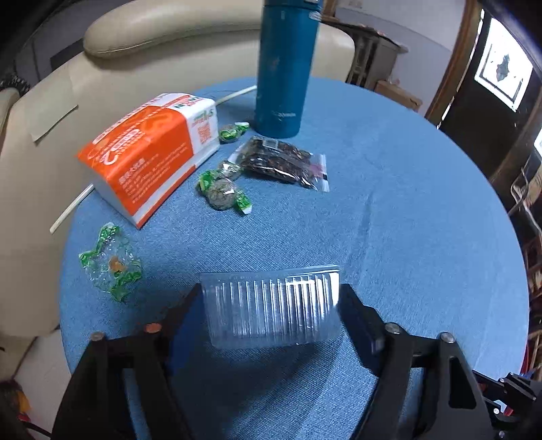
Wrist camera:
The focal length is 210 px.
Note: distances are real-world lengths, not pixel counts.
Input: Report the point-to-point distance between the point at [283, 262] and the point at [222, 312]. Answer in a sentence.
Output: The point at [222, 312] lies at a distance from the point at [283, 262] of about 6.7 centimeters.
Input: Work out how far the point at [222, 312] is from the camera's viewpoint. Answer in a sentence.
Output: In camera coordinates, the point at [222, 312] has a depth of 10.6 centimeters.
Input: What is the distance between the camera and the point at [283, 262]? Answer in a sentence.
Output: The distance from the camera to the point at [283, 262] comes out to 15.8 centimeters.
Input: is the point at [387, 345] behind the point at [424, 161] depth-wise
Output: No
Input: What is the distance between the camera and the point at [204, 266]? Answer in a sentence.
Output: The point at [204, 266] sits 15.0 centimeters from the camera.
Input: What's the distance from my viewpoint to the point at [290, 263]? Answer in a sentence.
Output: The distance between the lens and the point at [290, 263] is 15.8 centimeters.
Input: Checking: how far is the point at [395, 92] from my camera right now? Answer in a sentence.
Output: Relative to the camera, the point at [395, 92] sits at a depth of 138.3 centimeters.
